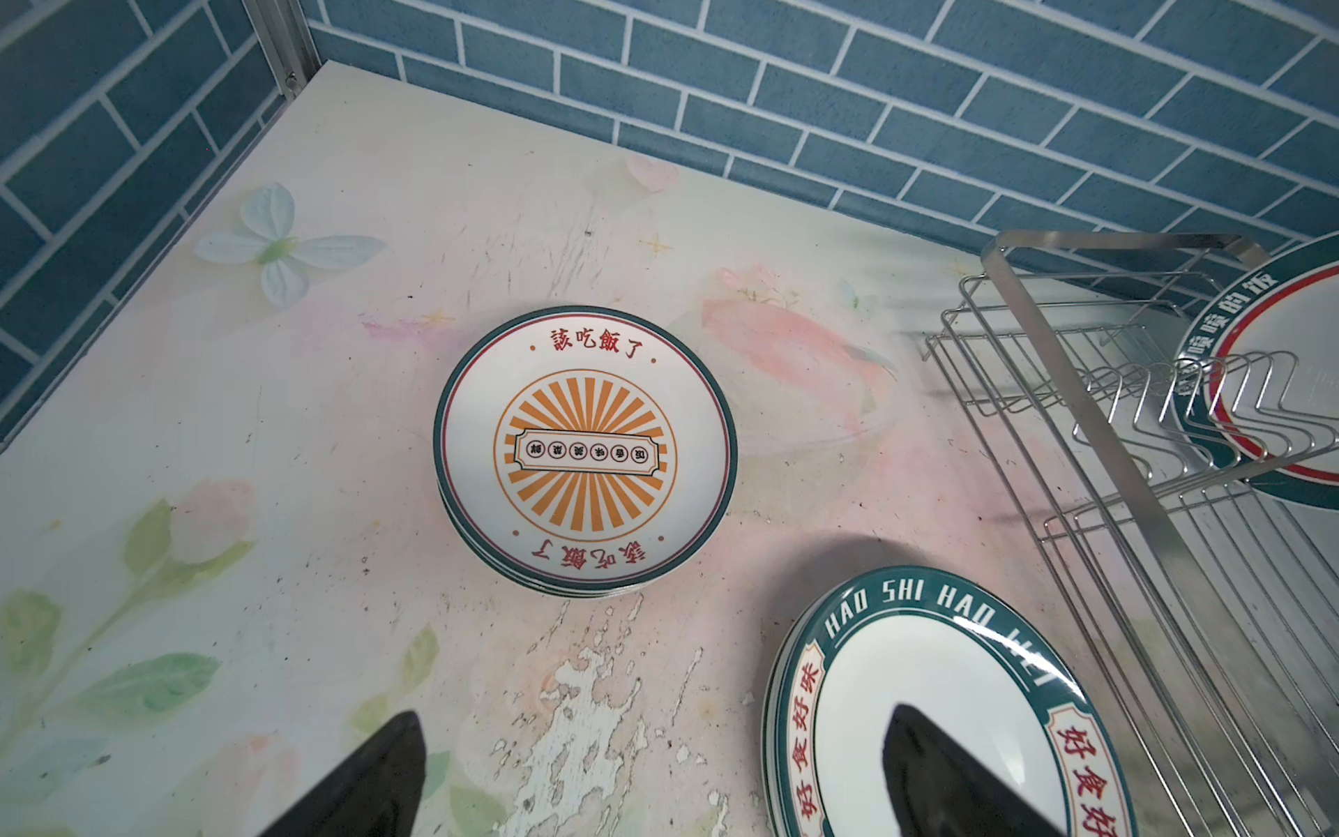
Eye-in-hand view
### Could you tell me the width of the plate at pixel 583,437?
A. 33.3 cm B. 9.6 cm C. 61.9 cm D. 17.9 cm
D. 17.9 cm

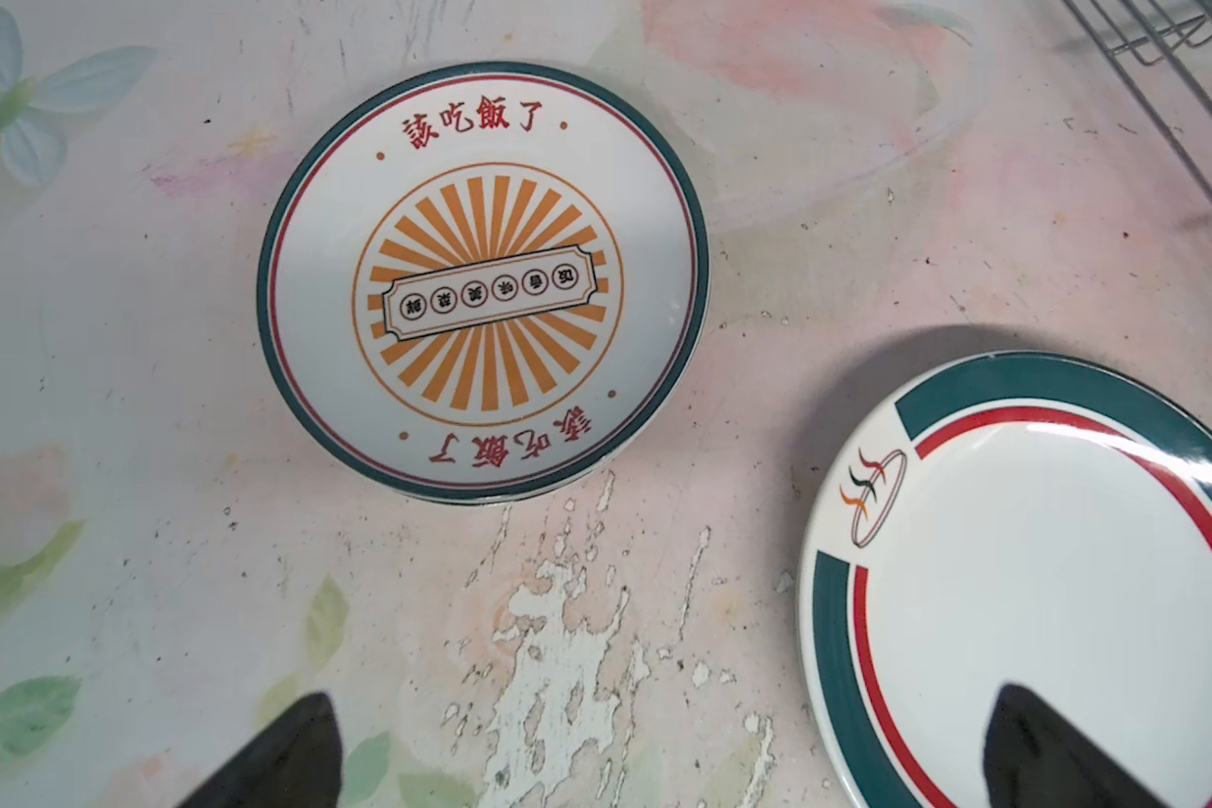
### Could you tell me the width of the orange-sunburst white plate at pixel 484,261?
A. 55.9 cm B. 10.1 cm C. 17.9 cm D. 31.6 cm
C. 17.9 cm

